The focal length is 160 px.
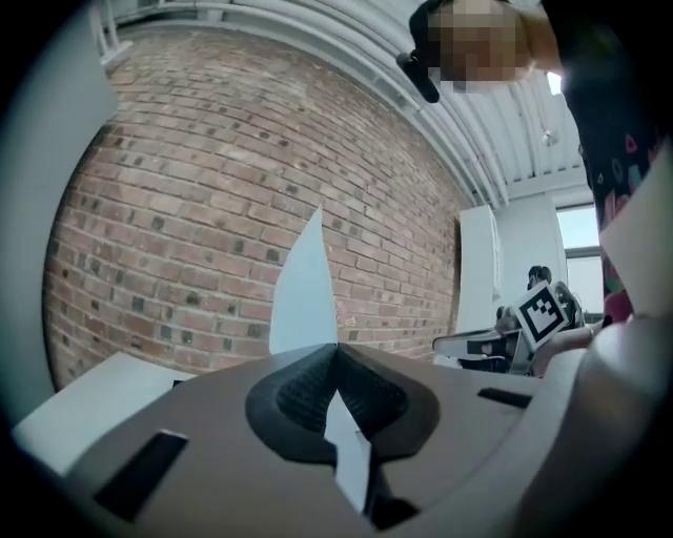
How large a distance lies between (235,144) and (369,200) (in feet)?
1.95

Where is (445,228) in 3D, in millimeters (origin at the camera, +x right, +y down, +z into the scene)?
(886, -316, 1121)

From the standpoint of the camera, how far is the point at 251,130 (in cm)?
44.1

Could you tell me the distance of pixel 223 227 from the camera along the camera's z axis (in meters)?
0.41

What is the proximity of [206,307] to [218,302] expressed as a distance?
38 millimetres

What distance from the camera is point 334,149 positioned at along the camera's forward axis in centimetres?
62.0

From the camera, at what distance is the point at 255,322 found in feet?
1.47

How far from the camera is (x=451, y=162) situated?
1362 mm

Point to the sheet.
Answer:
(306, 290)

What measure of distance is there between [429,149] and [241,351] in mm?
1942

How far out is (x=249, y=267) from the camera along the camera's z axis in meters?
0.45

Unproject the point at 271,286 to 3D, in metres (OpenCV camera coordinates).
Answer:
(-0.202, 0.060, 0.479)

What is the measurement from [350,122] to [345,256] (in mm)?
749

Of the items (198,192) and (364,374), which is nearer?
(364,374)

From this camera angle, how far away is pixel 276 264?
0.49 metres

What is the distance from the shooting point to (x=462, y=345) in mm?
180

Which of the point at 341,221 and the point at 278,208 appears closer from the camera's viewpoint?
the point at 278,208

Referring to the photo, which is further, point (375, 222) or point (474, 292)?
point (474, 292)
